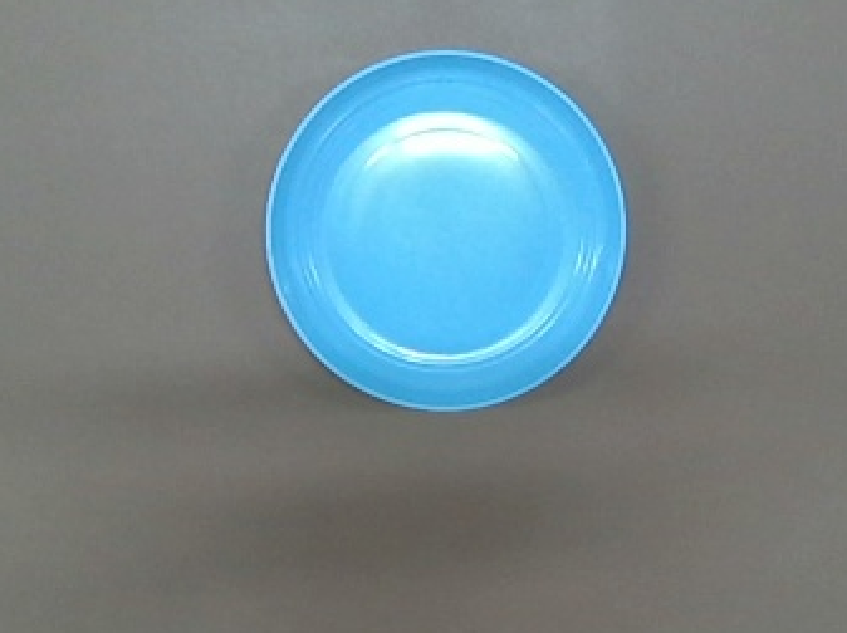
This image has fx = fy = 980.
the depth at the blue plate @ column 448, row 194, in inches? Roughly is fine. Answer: 22 in
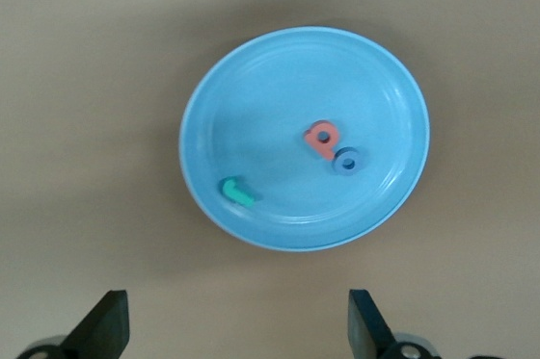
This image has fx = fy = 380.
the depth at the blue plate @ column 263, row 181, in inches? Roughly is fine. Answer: 13 in
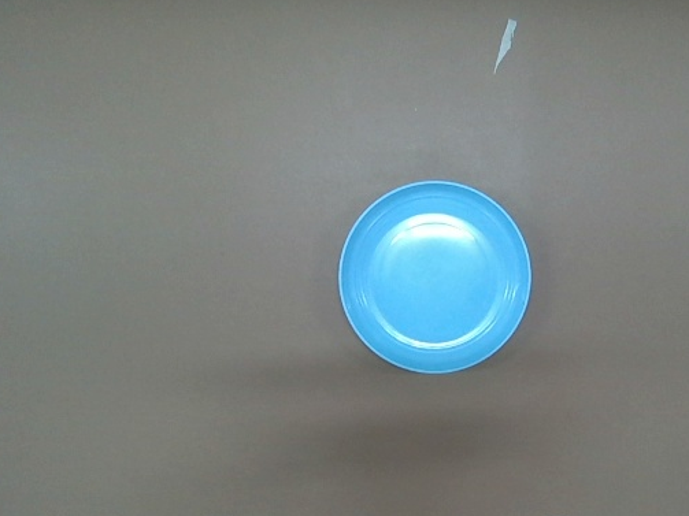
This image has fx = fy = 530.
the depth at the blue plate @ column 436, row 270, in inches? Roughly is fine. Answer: 22 in
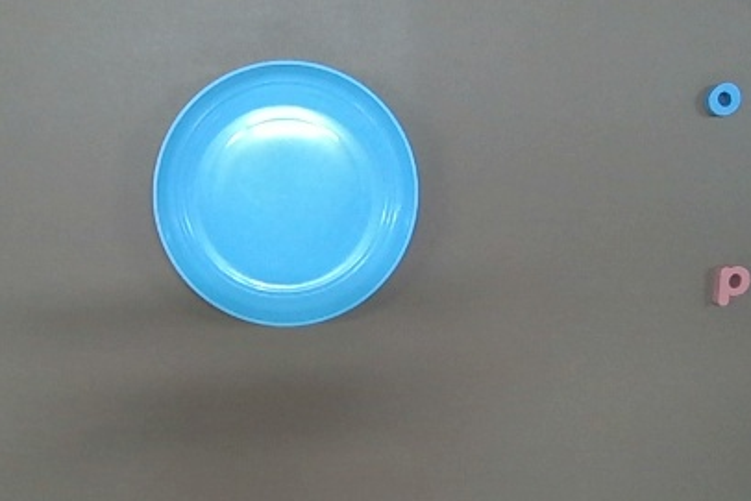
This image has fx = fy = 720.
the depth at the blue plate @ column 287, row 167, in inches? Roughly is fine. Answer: 22 in
